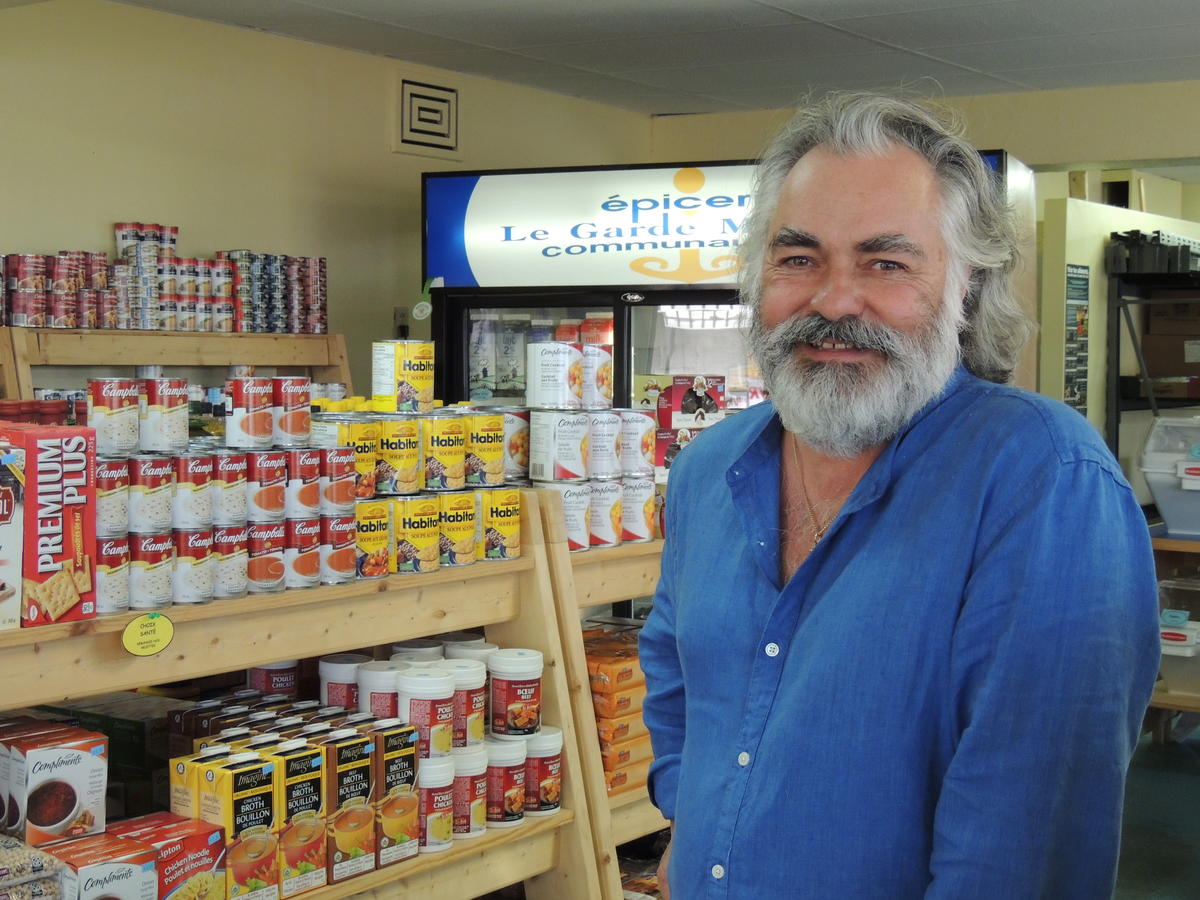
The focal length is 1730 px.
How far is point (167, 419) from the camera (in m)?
2.380
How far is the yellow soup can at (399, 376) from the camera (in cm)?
287.0
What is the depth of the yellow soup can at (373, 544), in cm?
263.2
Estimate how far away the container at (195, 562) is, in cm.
235.5
